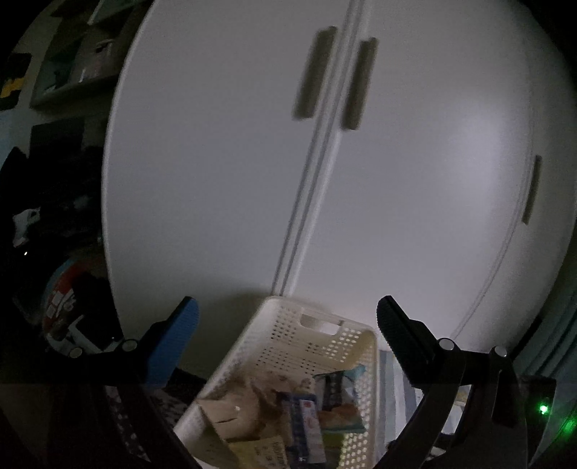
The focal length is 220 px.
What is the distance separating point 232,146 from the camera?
1.021 feet

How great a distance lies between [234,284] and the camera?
395 millimetres

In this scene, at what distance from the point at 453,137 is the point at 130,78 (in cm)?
60.7

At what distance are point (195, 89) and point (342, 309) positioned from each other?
1.521ft

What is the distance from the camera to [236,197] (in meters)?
0.34

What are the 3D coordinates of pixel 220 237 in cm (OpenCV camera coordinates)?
(-11.5, 0.0, 36.6)

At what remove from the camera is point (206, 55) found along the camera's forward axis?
0.26 metres

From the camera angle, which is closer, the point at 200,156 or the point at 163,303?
the point at 200,156

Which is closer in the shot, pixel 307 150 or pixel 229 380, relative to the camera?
pixel 229 380

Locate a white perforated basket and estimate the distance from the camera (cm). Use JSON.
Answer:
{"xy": [288, 331], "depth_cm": 37.0}

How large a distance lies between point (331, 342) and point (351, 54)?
1.530ft

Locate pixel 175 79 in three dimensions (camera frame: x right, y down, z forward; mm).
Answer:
(-195, -272, 277)

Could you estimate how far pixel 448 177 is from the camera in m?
0.28

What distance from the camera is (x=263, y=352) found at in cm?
36.0

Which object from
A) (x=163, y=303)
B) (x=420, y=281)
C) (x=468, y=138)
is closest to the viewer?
(x=468, y=138)

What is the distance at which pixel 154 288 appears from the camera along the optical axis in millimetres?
431

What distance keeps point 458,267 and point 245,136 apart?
0.44 metres

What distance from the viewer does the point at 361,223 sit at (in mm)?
329
